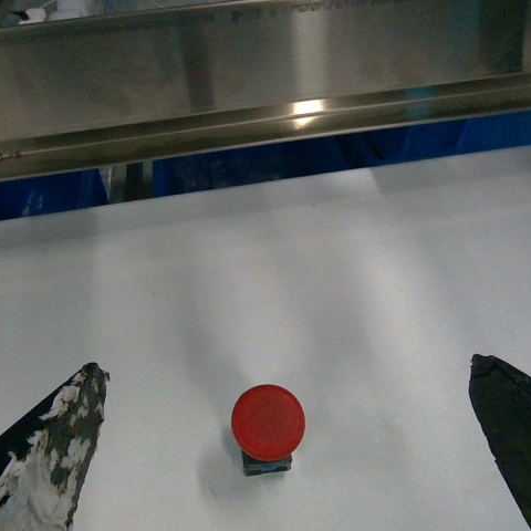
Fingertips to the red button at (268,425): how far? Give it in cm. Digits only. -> 13.7
